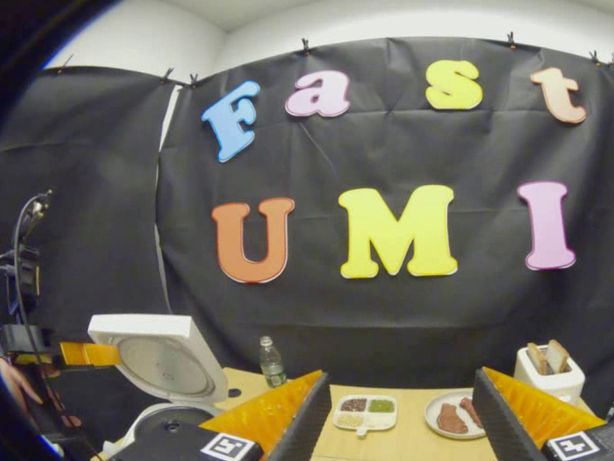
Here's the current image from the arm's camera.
[request] How far are the point at [372, 346] and the point at [197, 210] from each other? (in centimeters) Just the number.
[reply] 82.1
[request] Which of the two, the point at [548, 254] or the point at [330, 119], is further from the camera?
[reply] point at [330, 119]
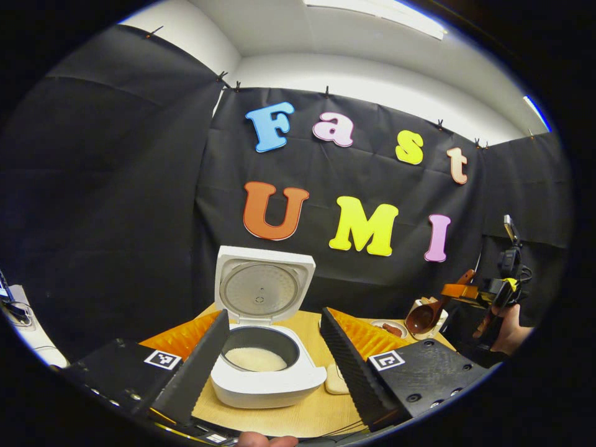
[request] How far are the point at [351, 177] and the point at [360, 173] from each other? (in centimeters) Just the number.
[reply] 5.5
[request] Which of the two, the point at [333, 263] or the point at [134, 272], is further from the camera?
[reply] point at [333, 263]
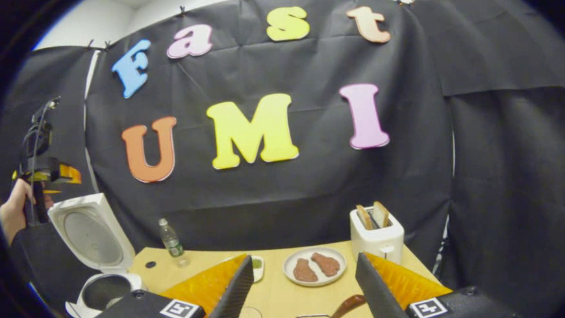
[request] How far are the point at [338, 91] and the point at [386, 182] from each other? (in centimeters) Just the number.
[reply] 48.3
[request] Which of the two, the point at [310, 269] or the point at [349, 190], is further from the camera?
[reply] point at [349, 190]
